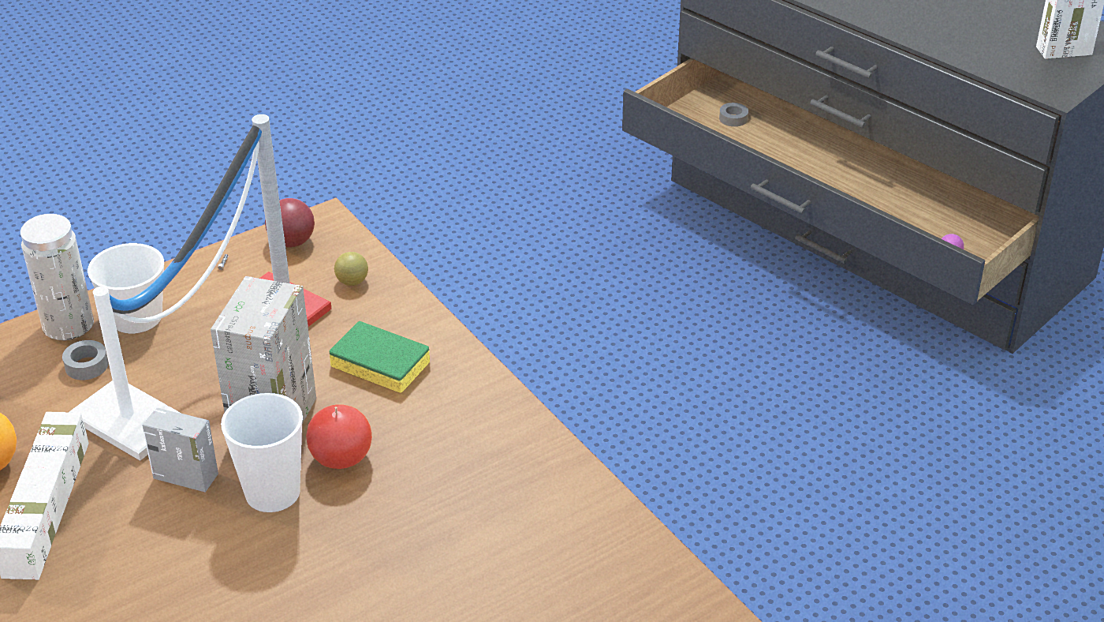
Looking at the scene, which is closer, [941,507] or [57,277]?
[57,277]

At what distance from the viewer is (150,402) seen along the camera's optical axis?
195.2 cm

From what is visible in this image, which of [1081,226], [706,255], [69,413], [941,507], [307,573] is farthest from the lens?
[706,255]

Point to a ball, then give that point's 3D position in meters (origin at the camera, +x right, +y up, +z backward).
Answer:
[351,268], at (-0.250, 0.053, -2.114)

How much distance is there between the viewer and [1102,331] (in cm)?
310.0

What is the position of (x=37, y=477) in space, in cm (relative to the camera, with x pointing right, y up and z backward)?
(-55.0, -17.8, -181.1)

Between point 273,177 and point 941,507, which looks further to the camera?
point 941,507

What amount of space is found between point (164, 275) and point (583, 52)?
2.102 metres

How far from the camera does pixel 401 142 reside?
11.749ft

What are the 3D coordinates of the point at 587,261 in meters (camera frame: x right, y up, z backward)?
(0.069, 0.095, -3.262)

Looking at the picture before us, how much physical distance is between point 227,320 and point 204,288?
32.9 centimetres

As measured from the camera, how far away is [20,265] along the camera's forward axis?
3.255 metres

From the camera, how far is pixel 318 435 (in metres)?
1.851

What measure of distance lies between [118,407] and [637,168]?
1747 millimetres

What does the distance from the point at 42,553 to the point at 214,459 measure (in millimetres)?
208

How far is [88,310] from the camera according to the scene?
205.7 cm

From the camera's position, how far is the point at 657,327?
311.0 centimetres

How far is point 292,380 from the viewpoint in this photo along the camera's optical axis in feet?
6.204
